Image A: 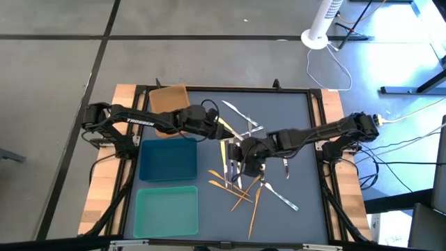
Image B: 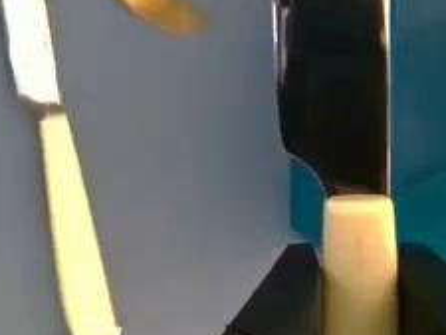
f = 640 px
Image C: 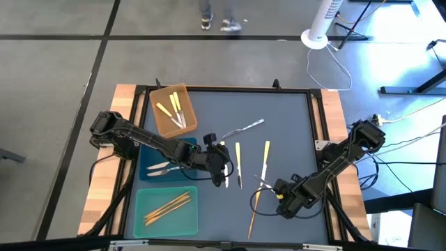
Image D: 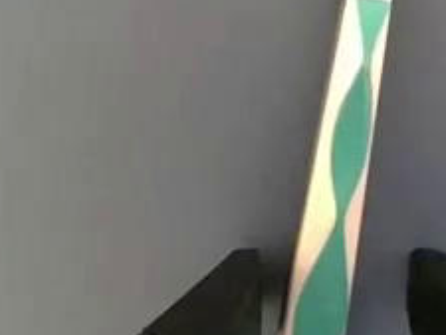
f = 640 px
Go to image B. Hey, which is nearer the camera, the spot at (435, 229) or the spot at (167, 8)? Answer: spot at (167, 8)
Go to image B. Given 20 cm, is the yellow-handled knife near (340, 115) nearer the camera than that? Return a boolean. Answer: true
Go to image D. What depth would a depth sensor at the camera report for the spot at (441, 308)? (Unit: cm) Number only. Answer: 8.4
